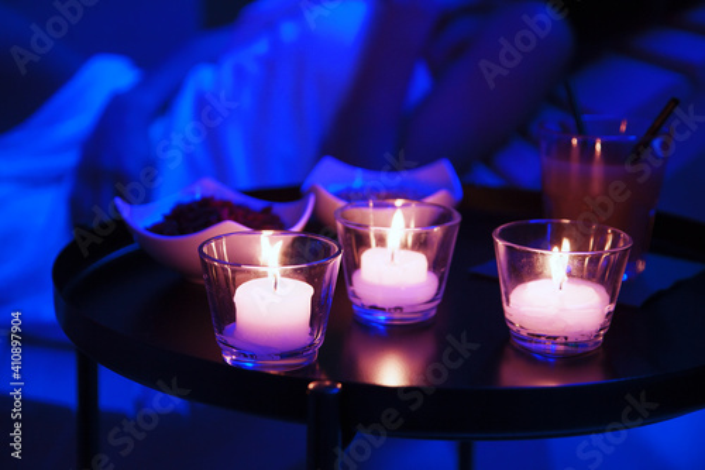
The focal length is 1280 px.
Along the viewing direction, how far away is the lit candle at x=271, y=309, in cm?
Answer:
63.0 centimetres
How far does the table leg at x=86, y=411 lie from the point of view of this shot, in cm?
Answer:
77.8 centimetres
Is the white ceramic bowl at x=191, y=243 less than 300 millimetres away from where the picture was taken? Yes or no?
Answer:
no
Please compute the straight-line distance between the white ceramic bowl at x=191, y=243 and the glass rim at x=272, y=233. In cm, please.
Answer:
7.0 centimetres
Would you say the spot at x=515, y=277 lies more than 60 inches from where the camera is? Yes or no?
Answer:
no
